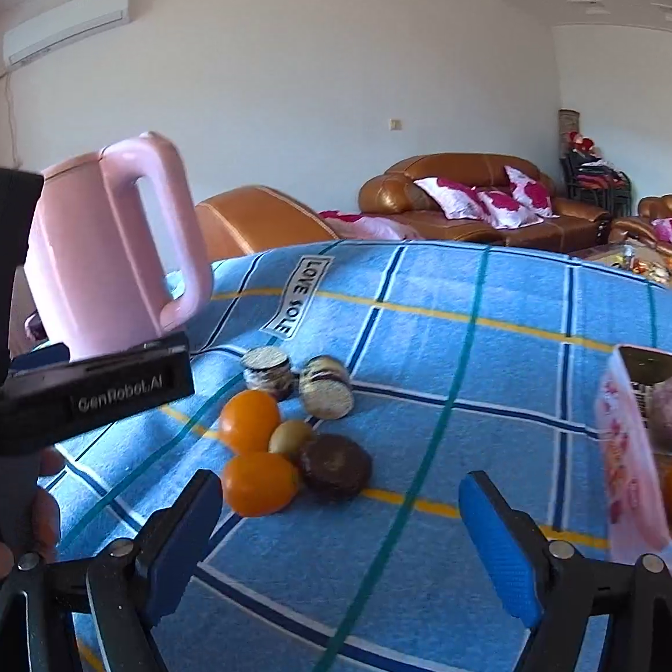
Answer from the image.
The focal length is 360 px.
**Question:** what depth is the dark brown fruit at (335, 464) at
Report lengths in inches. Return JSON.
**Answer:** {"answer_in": 6.8}

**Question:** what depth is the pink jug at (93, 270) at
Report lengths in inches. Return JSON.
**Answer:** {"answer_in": 8.9}

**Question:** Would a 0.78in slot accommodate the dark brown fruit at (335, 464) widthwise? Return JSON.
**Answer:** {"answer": false}

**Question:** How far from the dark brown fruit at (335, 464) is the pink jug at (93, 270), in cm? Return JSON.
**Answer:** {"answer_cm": 23.8}

